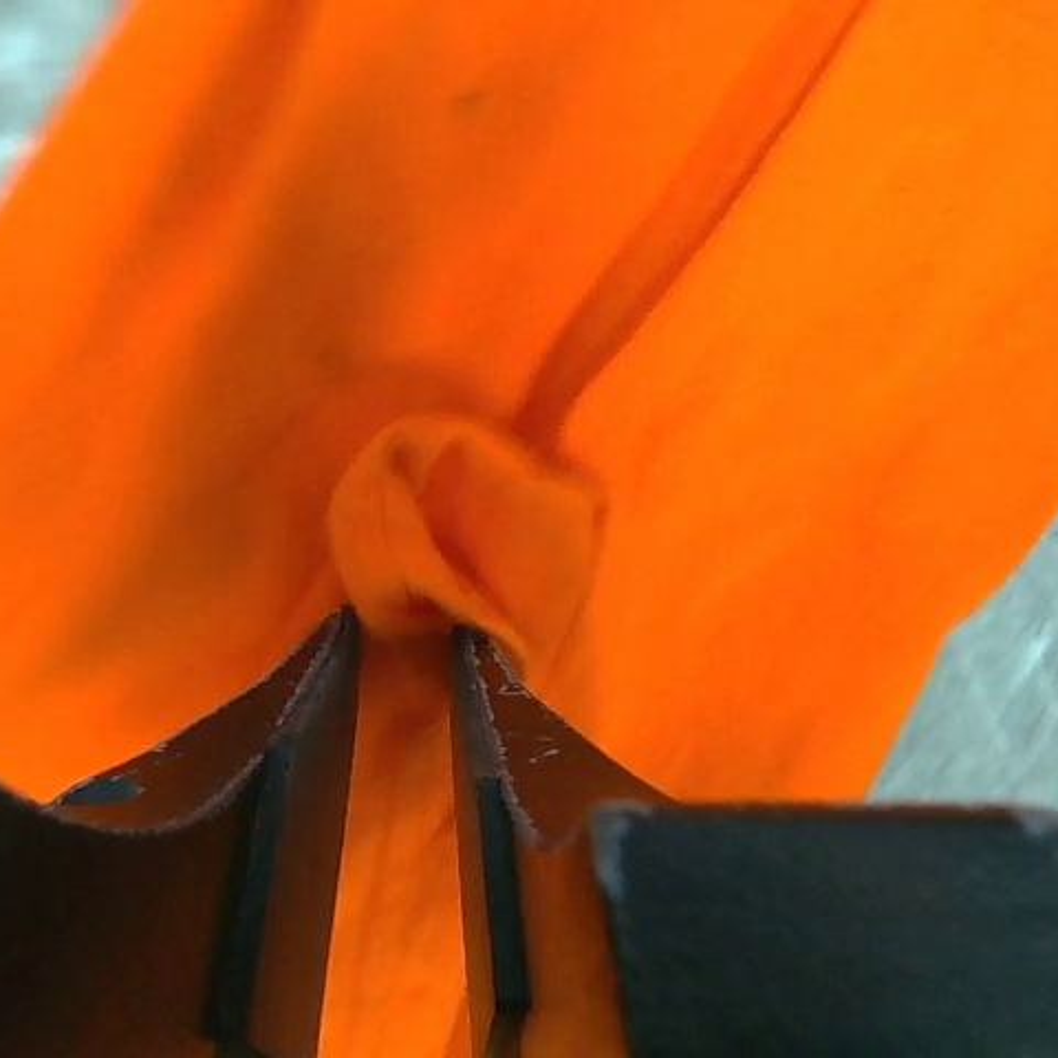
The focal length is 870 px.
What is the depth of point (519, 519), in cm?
15.2
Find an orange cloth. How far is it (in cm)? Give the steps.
Pixel: (677, 342)
Edges: (31, 161), (934, 650)
Size in the image = sqrt((934 - 31)^2 + (650 - 161)^2) = 1027 px
Real size ≈ 19.0 cm
Distance = focal length * real size / size in the image = 870 * 19.0 / 1027 = 16.1 cm
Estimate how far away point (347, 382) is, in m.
0.150
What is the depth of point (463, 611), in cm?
15.3
